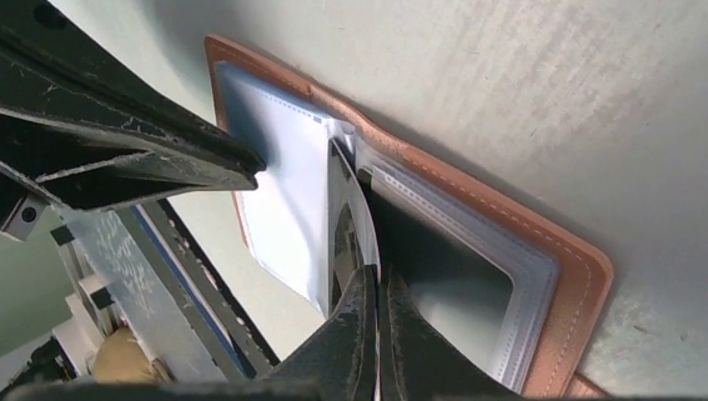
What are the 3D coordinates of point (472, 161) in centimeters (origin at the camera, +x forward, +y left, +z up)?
(12.8, -2.8, 0.9)

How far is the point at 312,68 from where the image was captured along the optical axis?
0.534 ft

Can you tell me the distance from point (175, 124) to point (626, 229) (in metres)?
0.14

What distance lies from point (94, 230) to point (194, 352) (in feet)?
0.78

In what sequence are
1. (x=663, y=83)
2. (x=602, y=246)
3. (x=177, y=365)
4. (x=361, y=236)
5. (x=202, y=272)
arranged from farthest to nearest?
(x=177, y=365), (x=202, y=272), (x=361, y=236), (x=602, y=246), (x=663, y=83)

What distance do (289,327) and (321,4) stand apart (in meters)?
0.18

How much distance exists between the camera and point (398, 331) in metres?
0.10

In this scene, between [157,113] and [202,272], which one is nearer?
[157,113]

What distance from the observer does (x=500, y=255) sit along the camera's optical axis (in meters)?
0.12

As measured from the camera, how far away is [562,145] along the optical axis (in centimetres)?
10.6

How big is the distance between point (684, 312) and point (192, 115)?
156 millimetres

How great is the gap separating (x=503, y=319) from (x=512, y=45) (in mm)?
65

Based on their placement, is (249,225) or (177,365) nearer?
(249,225)

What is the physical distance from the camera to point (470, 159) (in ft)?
0.42

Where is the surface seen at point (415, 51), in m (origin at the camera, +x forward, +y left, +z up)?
(0.128, -0.015, 0.035)

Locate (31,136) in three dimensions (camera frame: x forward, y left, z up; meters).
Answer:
(0.197, 0.114, 0.022)

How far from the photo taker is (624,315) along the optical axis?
11.2 centimetres

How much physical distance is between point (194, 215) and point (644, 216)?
27.3 cm

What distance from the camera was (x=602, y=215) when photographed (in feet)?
0.35

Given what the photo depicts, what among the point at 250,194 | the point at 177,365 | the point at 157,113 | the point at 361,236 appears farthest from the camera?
the point at 177,365

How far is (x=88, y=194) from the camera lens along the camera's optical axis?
8.48 inches

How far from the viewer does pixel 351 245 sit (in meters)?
0.17

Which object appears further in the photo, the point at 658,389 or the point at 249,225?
the point at 249,225
